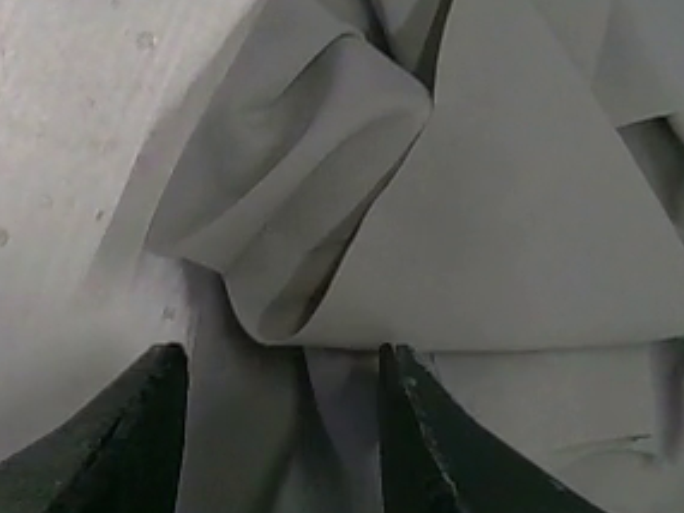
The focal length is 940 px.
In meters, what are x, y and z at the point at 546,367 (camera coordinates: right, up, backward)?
(0.039, -0.021, -0.179)

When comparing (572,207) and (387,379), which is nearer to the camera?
(387,379)

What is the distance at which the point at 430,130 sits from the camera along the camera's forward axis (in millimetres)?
159

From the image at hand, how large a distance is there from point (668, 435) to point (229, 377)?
92 mm

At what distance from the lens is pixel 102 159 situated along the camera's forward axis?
160 millimetres

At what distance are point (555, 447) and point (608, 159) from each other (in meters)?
0.055

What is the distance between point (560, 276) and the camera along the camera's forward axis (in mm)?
169

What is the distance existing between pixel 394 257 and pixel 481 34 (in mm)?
43

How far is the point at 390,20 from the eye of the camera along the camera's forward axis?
0.542 ft

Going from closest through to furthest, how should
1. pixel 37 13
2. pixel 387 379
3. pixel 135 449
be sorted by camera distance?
pixel 135 449 → pixel 387 379 → pixel 37 13

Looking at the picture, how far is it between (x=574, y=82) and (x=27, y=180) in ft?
0.324

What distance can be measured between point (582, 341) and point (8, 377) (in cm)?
10.1

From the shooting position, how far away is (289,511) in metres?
0.171

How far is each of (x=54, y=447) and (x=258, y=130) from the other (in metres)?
0.073

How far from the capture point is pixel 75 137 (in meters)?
0.158

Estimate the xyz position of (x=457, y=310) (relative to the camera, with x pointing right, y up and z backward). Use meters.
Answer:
(0.020, -0.009, -0.163)

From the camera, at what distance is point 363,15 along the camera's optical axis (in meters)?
0.172

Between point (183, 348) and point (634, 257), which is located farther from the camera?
point (634, 257)

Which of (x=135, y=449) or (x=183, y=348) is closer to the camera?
(x=135, y=449)

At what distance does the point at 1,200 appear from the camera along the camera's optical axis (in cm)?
15.4

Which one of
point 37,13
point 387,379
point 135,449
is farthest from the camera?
point 37,13

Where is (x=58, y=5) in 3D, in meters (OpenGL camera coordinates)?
(-0.049, 0.043, -0.158)

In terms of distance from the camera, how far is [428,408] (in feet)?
0.373
